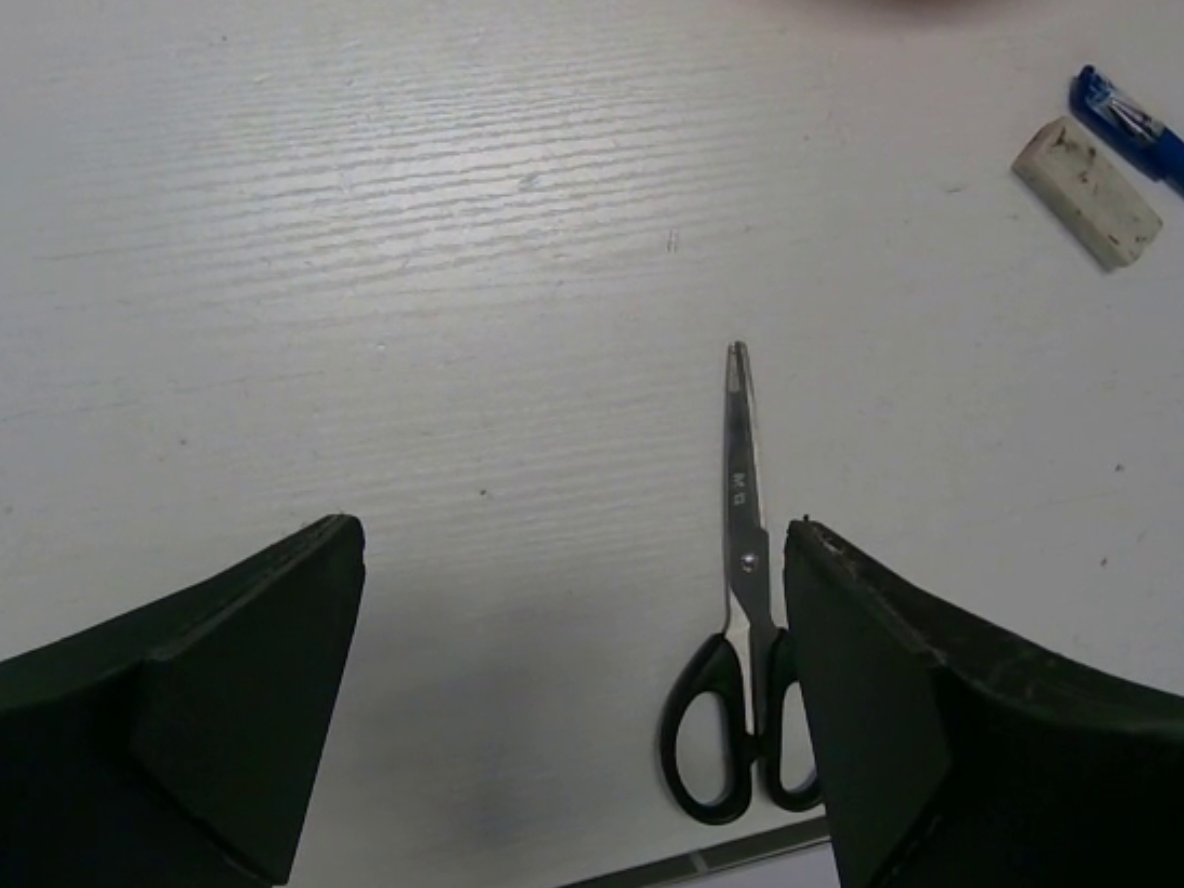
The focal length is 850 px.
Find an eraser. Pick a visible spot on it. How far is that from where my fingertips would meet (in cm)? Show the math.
Where the fingertips would meet: at (568, 538), depth ~ 14.9 cm
Eraser: at (1059, 165), depth ~ 28.4 cm
Ahead = object depth - fingertip depth = 28.4 - 14.9 = 13.5 cm
Right of the fingertips ~ 16.1 cm
Down from the fingertips ~ -11.0 cm
Straight-line distance = sqrt(ahead**2 + right**2 + down**2) = sqrt(13.5**2 + 16.1**2 + (-11.0)**2) = 23.7 cm
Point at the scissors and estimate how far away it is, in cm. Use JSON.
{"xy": [742, 666], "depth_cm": 28.2}
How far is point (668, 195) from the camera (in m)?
0.269
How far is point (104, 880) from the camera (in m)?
0.075
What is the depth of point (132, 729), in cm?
7.8
